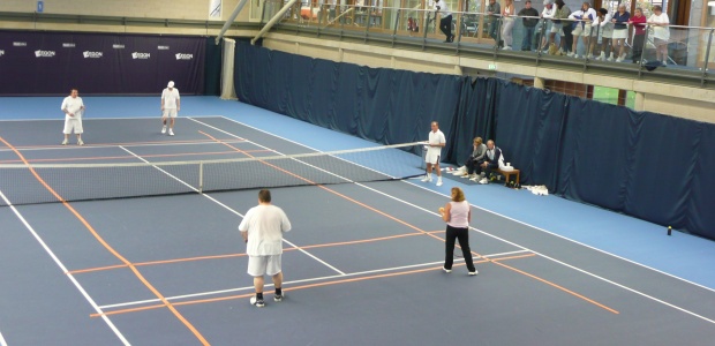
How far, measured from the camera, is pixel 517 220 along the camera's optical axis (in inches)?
851

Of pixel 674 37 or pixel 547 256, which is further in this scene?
pixel 674 37

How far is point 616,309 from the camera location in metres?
15.2

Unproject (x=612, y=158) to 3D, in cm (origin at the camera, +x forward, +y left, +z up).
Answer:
(2341, -671, 38)

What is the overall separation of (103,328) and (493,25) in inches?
754

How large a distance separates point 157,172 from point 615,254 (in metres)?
12.8

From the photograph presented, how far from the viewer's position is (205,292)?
591 inches

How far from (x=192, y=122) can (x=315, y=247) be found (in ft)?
60.5

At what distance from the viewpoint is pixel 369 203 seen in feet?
73.8

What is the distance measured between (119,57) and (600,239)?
93.6ft

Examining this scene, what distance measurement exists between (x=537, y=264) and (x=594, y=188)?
6.83 metres

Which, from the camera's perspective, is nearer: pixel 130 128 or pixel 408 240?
pixel 408 240

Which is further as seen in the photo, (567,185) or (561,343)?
(567,185)

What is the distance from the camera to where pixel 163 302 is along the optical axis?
14.4m

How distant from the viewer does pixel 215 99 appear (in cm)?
4366

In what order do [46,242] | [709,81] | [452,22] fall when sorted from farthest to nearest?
[452,22] → [709,81] → [46,242]

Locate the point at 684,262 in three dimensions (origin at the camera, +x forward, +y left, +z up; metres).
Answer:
(18.70, -6.86, -1.88)

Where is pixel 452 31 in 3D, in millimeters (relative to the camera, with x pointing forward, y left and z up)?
(30750, -3283, 4875)

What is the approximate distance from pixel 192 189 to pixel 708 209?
41.6 feet

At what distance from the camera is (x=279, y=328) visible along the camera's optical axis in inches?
529

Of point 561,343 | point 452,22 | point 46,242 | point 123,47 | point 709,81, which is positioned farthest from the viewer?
point 123,47

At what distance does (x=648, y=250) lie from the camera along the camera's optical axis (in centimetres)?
1953

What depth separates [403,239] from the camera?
62.9ft
